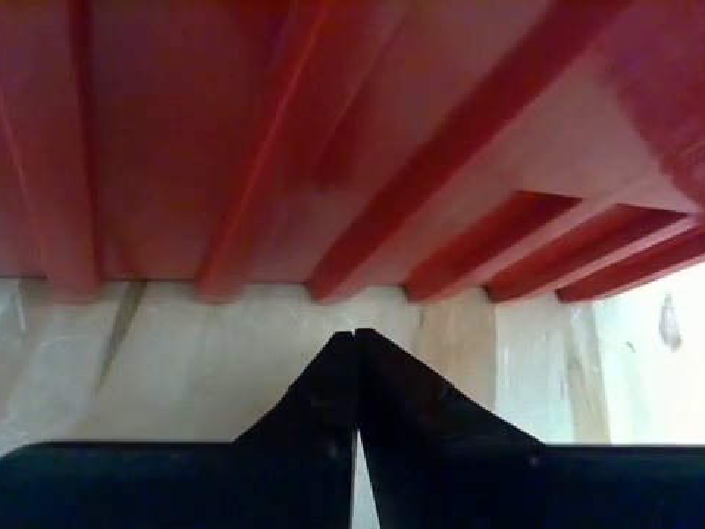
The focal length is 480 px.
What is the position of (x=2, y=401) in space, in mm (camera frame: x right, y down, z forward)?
(-74, 29, 93)

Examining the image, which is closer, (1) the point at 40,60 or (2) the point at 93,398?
(1) the point at 40,60

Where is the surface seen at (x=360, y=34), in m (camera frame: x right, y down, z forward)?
(0.001, -0.025, 0.053)

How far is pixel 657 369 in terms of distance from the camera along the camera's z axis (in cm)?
18.4

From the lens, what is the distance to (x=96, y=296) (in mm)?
106

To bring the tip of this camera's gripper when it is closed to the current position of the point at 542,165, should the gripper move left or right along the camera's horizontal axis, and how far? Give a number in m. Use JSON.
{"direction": "right", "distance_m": 0.030}

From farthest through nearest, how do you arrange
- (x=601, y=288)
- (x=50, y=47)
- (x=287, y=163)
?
(x=601, y=288) > (x=287, y=163) > (x=50, y=47)

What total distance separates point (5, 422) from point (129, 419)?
0.080 feet

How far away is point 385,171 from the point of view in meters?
0.080

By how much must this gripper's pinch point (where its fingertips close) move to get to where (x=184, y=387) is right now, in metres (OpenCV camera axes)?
(-0.041, 0.009, 0.000)

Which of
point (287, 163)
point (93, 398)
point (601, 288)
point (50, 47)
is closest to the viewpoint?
point (50, 47)

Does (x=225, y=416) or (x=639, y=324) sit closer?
(x=225, y=416)

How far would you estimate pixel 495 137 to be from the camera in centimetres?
7.0

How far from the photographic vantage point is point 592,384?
0.547 ft

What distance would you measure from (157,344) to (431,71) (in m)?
0.088

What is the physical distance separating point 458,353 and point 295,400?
0.090 meters

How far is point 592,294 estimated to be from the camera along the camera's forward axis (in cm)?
16.4

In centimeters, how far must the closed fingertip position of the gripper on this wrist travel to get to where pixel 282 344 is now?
2.5

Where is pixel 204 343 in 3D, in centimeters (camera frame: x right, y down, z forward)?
(-3.7, 2.0, 11.7)

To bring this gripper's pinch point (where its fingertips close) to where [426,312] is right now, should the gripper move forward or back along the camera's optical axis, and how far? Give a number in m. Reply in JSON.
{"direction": "forward", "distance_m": 0.040}

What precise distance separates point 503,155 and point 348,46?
0.110ft

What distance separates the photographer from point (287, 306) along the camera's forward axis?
0.428 feet

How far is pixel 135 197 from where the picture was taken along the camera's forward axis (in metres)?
0.078

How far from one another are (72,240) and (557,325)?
154 millimetres

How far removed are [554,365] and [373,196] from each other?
10.9cm

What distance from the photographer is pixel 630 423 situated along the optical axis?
0.166m
